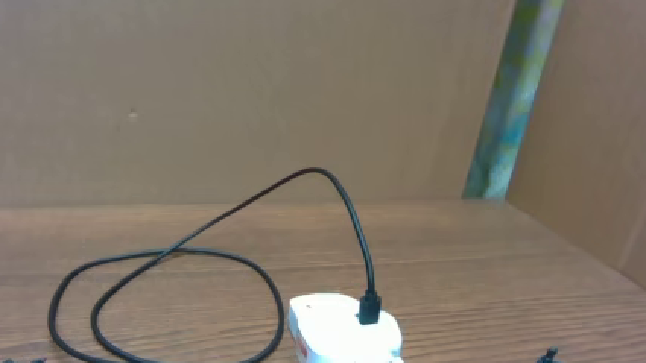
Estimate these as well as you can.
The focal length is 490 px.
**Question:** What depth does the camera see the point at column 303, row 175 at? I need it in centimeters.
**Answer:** 64.9

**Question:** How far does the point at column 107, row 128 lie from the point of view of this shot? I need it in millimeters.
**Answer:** 552

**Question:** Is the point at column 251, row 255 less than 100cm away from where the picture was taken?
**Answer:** Yes

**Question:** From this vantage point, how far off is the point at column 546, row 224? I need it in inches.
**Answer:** 26.6

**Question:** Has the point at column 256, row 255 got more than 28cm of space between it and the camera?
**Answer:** Yes

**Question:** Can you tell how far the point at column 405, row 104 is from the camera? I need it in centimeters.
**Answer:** 65.7

